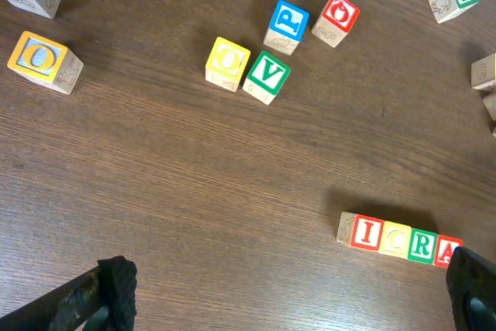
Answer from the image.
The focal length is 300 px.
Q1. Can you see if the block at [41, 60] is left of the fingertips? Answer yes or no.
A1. Yes.

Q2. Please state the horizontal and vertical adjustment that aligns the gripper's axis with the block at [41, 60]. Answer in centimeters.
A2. 18 centimeters to the left and 5 centimeters up.

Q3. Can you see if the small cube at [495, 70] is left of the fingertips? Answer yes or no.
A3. No.

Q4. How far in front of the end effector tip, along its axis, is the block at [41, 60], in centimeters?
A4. Around 16 centimeters.

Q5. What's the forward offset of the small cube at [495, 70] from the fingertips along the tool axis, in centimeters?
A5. Around 26 centimeters.

